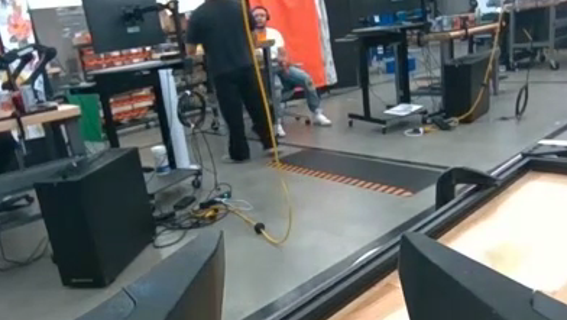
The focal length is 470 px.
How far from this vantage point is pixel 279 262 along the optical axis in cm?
225.0

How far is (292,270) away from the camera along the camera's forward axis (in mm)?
2173

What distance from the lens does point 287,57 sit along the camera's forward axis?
4590 mm

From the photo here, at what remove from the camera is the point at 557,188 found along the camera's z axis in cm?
61.1

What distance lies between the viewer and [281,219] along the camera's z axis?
2.730 metres

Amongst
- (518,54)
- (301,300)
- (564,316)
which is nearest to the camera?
(564,316)

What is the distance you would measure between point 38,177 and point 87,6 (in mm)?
990

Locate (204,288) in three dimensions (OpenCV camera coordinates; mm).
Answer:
(-14, 23, 83)

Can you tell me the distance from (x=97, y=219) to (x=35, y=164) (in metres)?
0.673

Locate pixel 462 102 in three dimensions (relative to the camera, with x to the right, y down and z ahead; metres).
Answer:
(1.410, -0.457, 3.753)

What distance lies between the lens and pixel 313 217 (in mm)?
2684

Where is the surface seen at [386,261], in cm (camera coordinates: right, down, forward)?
(10.3, 10.2, 47.1)

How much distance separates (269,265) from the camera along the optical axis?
2.249m

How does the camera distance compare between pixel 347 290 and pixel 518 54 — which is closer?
pixel 347 290

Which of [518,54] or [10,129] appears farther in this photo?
[518,54]

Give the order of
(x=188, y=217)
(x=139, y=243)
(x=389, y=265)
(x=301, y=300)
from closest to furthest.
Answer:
1. (x=301, y=300)
2. (x=389, y=265)
3. (x=139, y=243)
4. (x=188, y=217)

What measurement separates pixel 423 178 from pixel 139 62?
6.348ft

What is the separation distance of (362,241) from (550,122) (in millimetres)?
2151

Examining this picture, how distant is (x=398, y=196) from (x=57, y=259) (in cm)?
190.4

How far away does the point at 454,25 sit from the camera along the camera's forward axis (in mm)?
3805

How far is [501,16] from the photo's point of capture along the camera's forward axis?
385.1 cm

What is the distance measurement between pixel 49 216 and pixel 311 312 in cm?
216.1

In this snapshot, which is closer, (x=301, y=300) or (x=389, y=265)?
(x=301, y=300)
